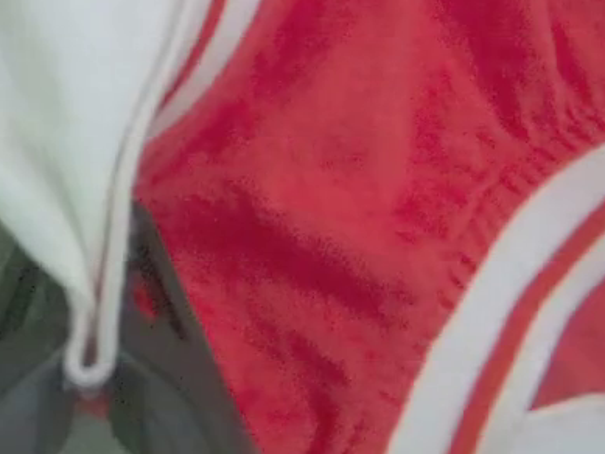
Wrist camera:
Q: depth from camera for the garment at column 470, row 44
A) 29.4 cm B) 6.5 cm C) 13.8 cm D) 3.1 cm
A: C)
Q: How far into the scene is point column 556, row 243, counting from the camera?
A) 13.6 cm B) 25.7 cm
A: A)
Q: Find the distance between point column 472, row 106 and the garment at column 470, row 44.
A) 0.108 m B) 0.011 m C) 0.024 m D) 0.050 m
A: B)
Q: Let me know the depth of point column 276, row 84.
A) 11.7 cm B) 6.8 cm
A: A)
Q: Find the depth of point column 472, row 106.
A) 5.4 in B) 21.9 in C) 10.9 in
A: A)
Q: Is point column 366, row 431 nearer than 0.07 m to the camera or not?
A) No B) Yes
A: A)
